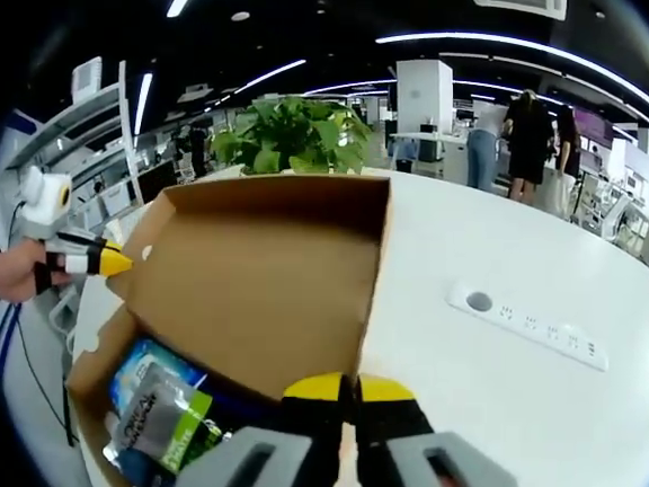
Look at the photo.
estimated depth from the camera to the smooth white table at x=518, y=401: 5.5 inches.
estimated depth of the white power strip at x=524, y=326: 8.7 inches.
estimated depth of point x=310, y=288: 6.8 inches.
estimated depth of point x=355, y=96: 211.2 inches.
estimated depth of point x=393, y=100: 192.2 inches.
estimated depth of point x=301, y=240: 7.9 inches.
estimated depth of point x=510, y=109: 60.9 inches.
